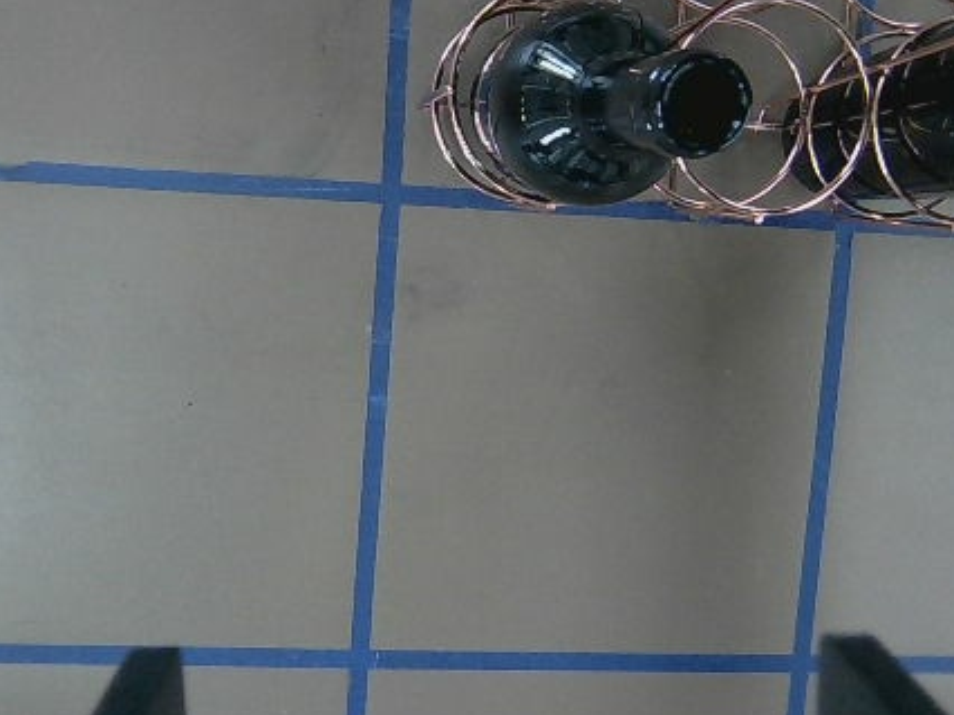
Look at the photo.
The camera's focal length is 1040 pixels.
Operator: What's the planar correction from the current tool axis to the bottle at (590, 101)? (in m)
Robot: Right by 0.041 meters, then up by 0.097 meters
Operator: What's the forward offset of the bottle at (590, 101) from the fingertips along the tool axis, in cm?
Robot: 18.1 centimeters
